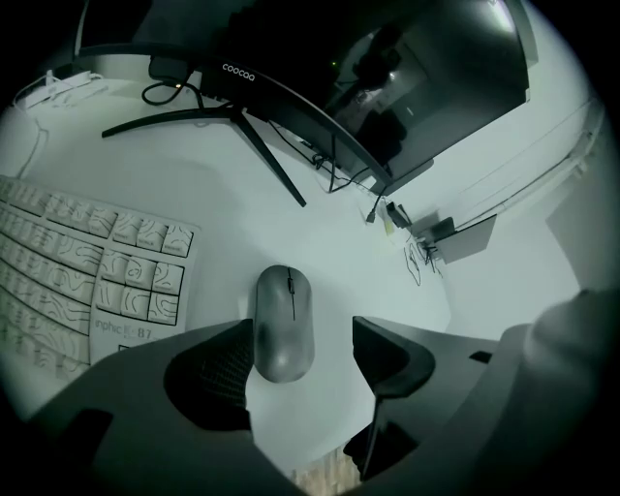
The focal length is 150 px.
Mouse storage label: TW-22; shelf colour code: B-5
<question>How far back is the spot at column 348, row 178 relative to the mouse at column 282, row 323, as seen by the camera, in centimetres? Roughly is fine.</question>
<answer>32</answer>
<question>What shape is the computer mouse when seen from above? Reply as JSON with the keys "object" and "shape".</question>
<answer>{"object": "computer mouse", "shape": "elongated oval"}</answer>
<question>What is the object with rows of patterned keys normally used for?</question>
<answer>Typing on a computer</answer>
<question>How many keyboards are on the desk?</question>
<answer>There is one keyboard on the desk.</answer>
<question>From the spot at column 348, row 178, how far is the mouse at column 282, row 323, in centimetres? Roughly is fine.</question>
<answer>45</answer>
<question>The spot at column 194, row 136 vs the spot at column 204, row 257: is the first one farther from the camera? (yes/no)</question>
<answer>yes</answer>
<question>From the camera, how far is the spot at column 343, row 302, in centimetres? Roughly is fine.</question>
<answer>20</answer>
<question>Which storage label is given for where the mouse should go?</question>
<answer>TW-22</answer>
